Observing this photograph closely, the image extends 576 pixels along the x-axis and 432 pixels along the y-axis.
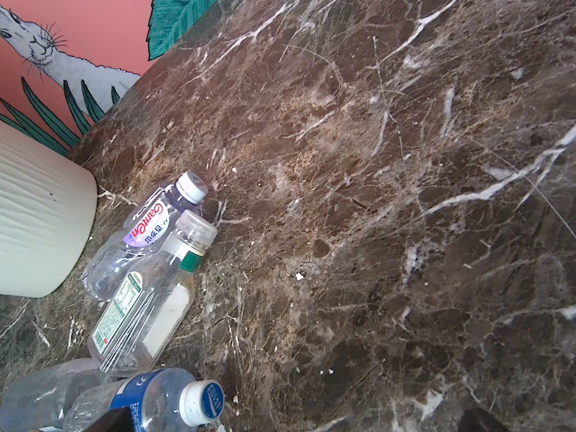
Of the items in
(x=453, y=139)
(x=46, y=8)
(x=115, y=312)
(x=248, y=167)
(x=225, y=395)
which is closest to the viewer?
(x=453, y=139)

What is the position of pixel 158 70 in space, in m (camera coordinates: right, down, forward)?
(-0.222, -0.232, 0.583)

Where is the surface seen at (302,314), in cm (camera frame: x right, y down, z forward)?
(1.2, 8.0, 27.4)

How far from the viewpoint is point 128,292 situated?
0.313m

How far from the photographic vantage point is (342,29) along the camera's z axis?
368 millimetres

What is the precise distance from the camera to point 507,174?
22.7 centimetres

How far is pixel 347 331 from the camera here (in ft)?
0.813

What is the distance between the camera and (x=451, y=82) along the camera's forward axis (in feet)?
0.903

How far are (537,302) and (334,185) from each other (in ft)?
0.560

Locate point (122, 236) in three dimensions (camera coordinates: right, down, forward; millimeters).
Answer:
(-183, 23, 365)

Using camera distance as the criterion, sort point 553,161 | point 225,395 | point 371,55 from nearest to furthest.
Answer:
point 553,161 → point 225,395 → point 371,55

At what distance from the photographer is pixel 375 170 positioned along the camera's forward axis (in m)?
0.285

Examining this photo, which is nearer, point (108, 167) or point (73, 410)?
point (73, 410)

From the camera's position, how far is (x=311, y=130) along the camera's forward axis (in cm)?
34.1

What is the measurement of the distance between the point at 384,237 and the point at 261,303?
12.5cm

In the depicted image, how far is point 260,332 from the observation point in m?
0.289

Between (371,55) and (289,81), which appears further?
(289,81)

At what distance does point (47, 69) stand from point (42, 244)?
322mm

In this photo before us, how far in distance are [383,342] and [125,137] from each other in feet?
1.712

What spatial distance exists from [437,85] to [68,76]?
64.5cm

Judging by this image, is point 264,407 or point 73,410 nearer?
point 264,407

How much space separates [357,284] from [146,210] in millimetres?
241

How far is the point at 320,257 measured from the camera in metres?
0.283
